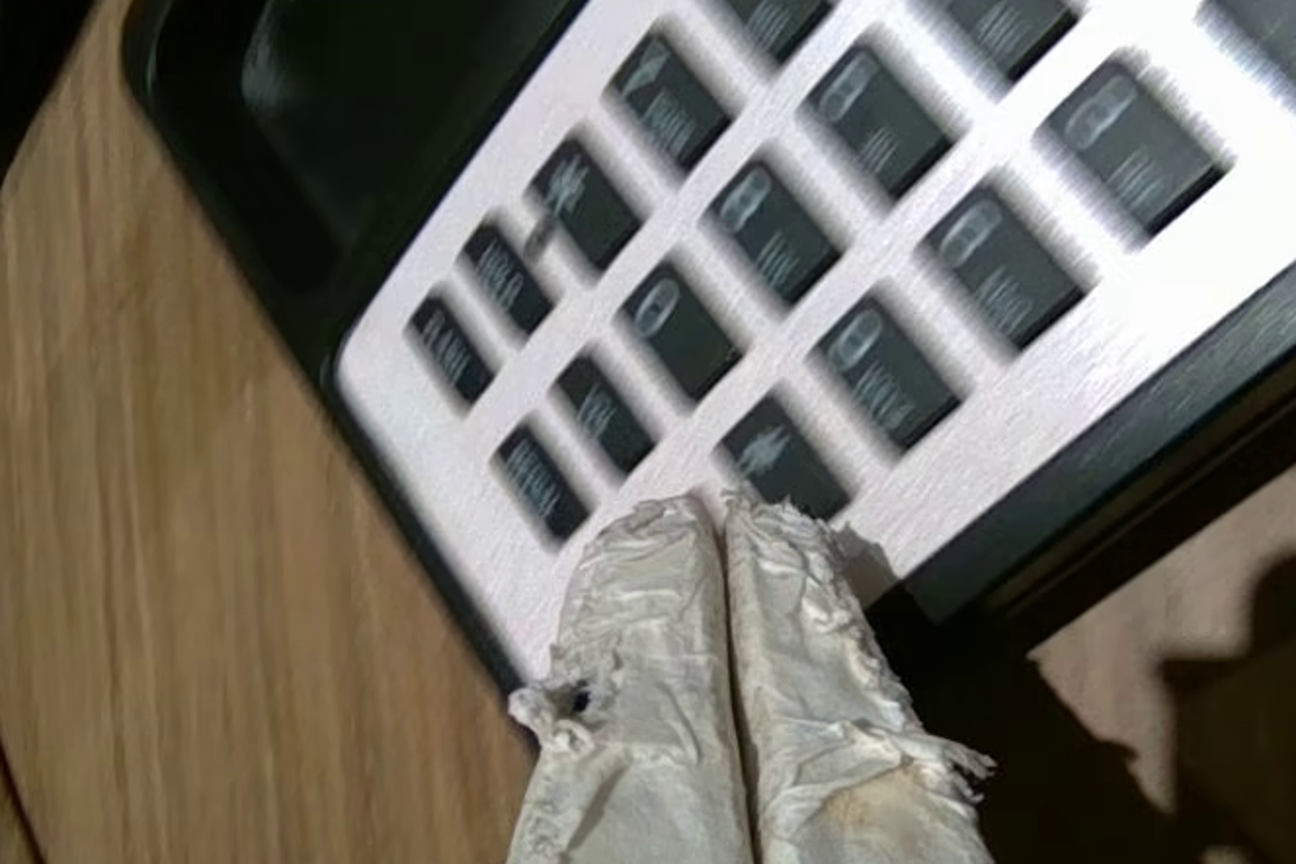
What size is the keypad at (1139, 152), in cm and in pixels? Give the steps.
Physical size ~ 1.5 cm
Edges: (1078, 91), (1190, 203)
Apparent size = sqrt((1190 - 1078)**2 + (203 - 91)**2) = 158 px
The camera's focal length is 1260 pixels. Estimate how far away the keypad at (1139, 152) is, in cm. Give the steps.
Depth = focal length * physical size / apparent size = 1260 * 1.5 / 158 = 12.0 cm
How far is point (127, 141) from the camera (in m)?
0.236
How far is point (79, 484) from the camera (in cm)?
24.7
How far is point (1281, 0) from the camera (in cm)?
10.5
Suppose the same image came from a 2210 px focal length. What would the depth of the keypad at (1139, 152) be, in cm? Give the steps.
Depth = focal length * physical size / apparent size = 2210 * 1.5 / 158 = 21.0 cm
